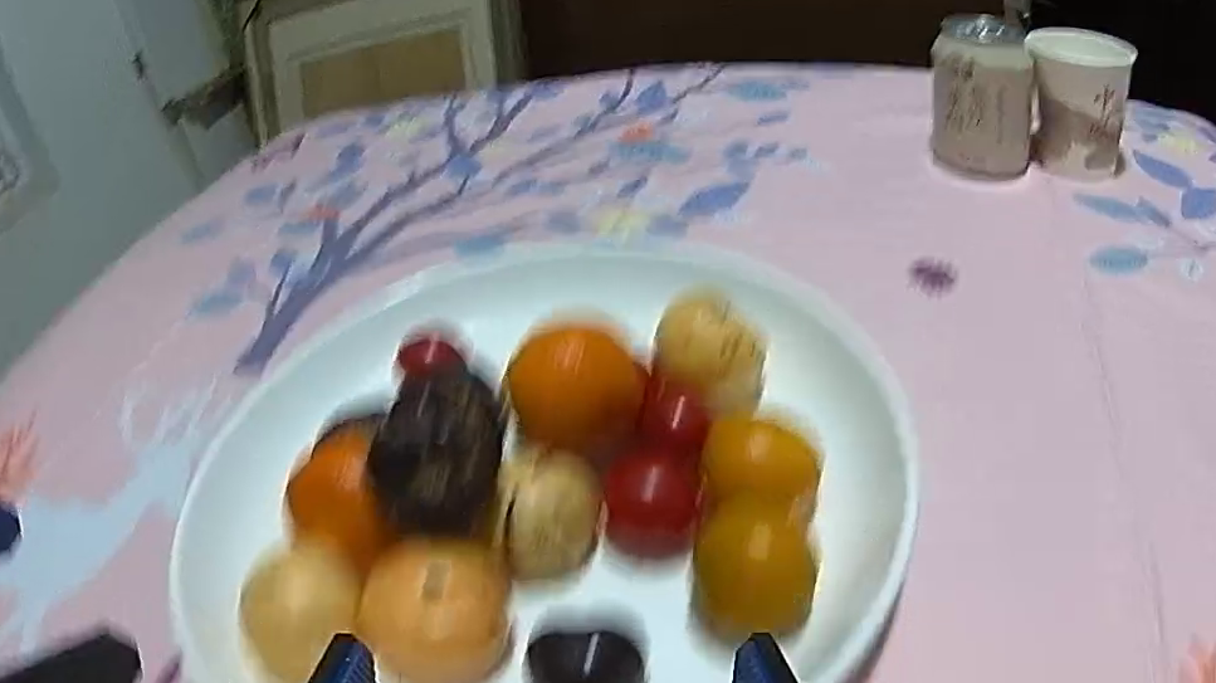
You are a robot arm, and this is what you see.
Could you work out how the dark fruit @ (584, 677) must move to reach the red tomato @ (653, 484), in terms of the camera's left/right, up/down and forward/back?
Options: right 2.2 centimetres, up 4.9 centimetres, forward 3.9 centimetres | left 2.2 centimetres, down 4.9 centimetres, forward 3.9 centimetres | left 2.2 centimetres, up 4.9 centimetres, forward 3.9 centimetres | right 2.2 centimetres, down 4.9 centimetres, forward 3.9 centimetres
right 2.2 centimetres, up 4.9 centimetres, forward 3.9 centimetres
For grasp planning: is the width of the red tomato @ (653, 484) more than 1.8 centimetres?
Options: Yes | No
Yes
